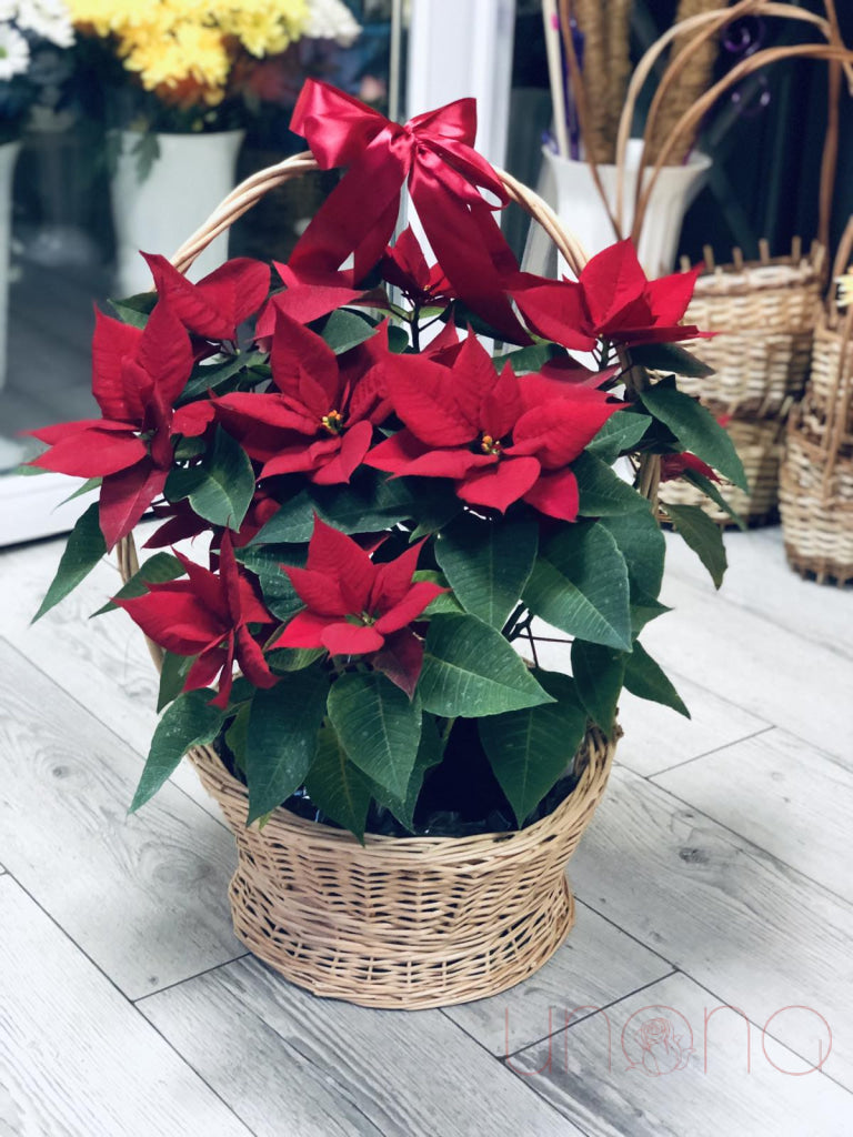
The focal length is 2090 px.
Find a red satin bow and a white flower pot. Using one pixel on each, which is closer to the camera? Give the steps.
Red satin bow: at (429, 189), depth ≈ 128.5 cm
White flower pot: at (170, 201), depth ≈ 219.1 cm
Compare the depths: 128.5 < 219.1
Closer to the camera: red satin bow
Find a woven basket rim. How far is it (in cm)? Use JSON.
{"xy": [415, 842], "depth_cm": 130.3}
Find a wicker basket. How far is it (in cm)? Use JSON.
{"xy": [397, 884], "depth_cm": 133.1}
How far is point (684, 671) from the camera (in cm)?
190.2
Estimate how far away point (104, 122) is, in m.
2.110
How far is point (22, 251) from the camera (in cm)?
212.1
